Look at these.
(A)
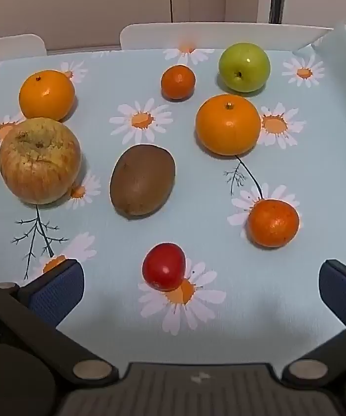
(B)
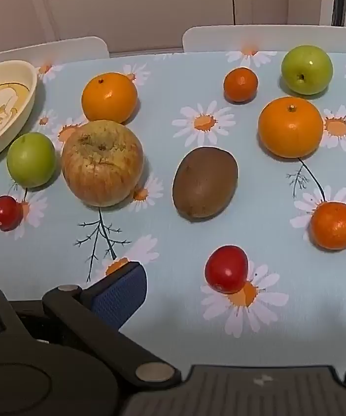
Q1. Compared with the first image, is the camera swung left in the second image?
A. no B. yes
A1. B. yes

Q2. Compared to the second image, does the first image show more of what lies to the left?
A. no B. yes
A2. A. no

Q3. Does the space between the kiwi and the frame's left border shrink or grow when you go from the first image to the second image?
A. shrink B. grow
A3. B. grow

